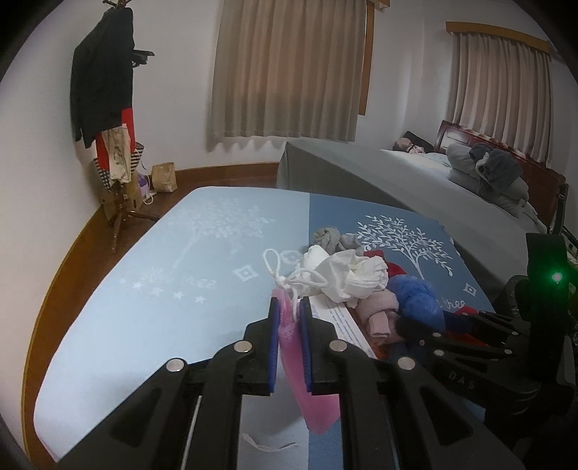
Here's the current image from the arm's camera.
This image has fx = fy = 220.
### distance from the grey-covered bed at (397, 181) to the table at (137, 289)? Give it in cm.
~101.0 cm.

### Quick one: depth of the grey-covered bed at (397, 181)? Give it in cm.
~88.4 cm.

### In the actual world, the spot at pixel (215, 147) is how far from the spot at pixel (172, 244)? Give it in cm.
~183.9 cm.

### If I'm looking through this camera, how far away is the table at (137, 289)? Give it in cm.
~21.8 cm.

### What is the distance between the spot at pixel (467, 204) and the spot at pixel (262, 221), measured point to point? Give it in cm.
~105.0 cm.

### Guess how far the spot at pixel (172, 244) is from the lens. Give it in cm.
~29.7 cm.

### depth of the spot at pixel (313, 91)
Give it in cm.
~173.5 cm.

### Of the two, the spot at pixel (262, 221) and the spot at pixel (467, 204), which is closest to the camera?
The spot at pixel (262, 221).

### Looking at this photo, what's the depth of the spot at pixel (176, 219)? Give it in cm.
~35.6 cm.

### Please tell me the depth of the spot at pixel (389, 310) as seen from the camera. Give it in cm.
~17.3 cm.

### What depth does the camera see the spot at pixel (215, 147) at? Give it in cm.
~181.6 cm.

